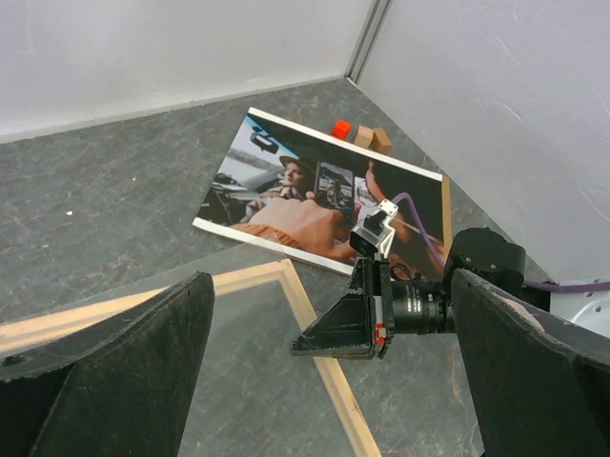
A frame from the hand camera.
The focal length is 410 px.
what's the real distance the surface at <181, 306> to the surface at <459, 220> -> They're about 0.711 m apart.
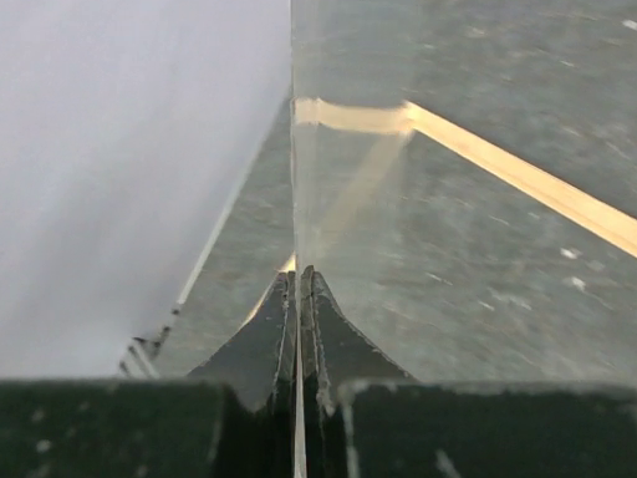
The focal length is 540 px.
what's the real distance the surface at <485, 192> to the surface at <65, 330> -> They're about 0.639 m apart.
